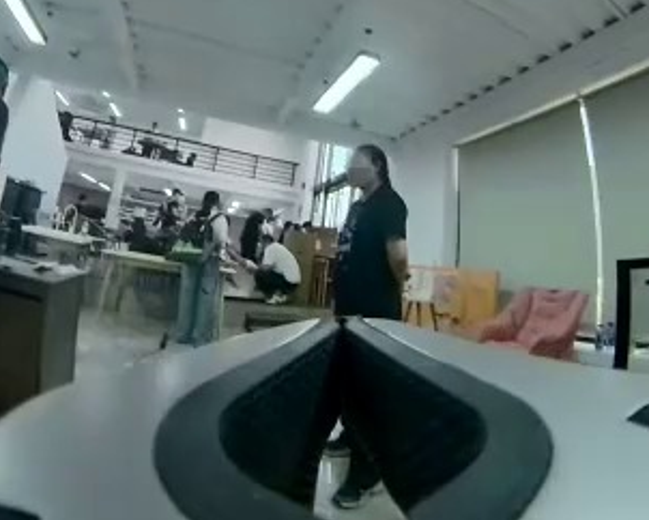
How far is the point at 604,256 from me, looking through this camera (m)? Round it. 2.3 meters or so.
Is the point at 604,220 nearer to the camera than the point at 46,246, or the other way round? the point at 604,220
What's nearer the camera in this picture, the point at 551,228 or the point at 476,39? The closer one is the point at 476,39.
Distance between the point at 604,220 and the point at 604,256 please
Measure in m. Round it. 0.3 meters
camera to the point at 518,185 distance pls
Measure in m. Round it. Around 3.0 meters.
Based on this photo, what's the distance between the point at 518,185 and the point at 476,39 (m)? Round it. I get 1.6 meters.
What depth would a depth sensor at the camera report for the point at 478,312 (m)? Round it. Close to 3.2 meters.
